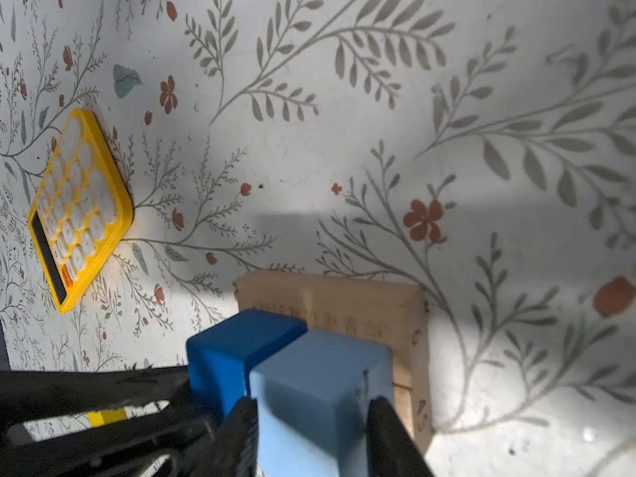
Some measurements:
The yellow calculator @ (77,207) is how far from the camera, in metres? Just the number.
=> 0.241
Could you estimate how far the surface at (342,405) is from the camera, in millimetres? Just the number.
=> 92
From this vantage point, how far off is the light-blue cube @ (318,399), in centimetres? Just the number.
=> 9.1
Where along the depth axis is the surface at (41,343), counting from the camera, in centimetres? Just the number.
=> 40.7
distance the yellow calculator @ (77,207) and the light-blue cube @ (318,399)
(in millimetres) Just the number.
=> 228
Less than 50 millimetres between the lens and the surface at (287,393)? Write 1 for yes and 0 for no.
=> 0
